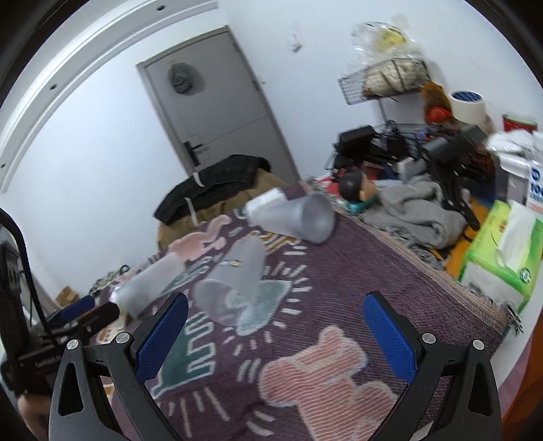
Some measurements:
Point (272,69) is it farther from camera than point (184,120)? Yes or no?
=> No
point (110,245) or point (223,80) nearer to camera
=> point (223,80)
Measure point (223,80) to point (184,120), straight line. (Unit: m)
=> 0.48
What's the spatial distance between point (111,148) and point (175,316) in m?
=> 2.00
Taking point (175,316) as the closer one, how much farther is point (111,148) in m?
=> 1.21
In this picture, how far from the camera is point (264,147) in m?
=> 1.72
